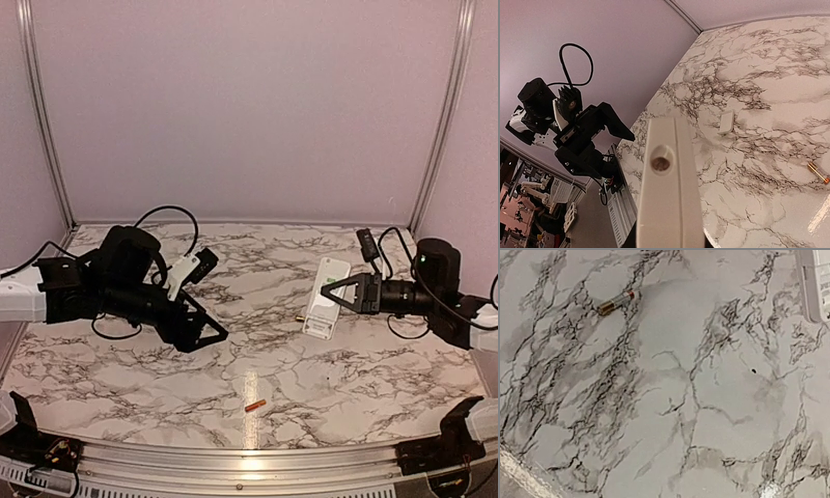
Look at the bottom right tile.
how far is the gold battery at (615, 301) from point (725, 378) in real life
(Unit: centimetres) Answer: 14.0 cm
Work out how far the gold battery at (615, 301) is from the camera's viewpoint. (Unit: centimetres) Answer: 35.6 cm
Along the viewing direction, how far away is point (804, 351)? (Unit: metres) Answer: 0.393 m
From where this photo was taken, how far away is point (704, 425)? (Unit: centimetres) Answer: 31.6 cm
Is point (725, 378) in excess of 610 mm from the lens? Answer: nope
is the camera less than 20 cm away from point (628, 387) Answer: nope
